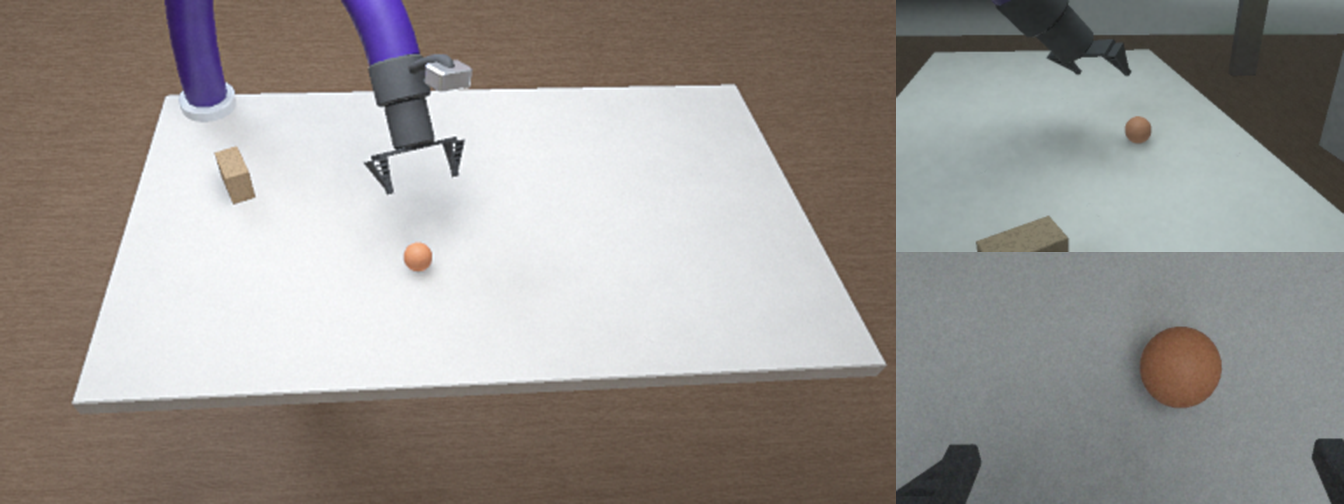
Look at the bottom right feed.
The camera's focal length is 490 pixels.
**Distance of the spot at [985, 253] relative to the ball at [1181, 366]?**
It comes to 11.6 centimeters.

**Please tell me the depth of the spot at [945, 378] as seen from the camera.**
Its depth is about 23.8 centimeters.

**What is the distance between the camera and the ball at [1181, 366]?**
It's about 21.8 centimeters away.

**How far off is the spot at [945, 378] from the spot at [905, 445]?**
Estimated: 3.4 centimeters.

